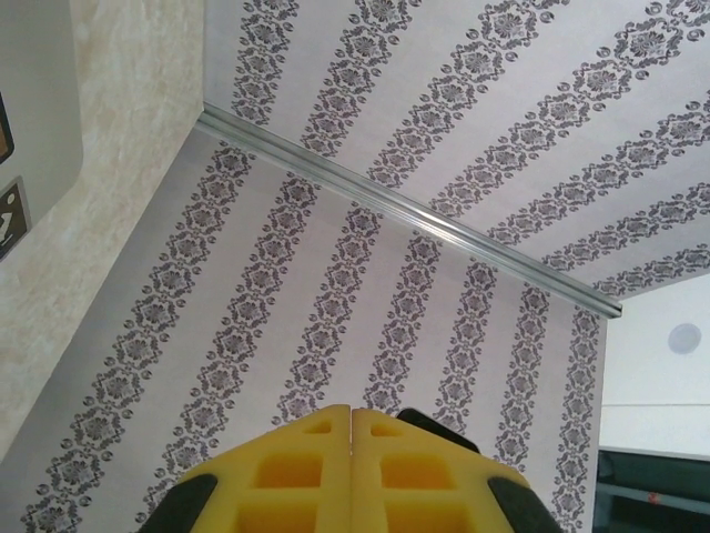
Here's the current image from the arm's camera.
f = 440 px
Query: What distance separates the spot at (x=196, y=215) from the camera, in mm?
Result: Around 747 mm.
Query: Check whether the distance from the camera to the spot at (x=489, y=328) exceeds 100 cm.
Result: No.
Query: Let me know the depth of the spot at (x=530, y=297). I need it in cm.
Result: Roughly 92.0 cm from the viewpoint.
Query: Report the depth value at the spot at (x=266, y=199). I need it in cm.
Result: That's 79.6 cm.
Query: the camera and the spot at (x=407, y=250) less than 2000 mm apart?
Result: Yes.
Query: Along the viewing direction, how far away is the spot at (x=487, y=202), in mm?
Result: The spot at (x=487, y=202) sits about 794 mm away.
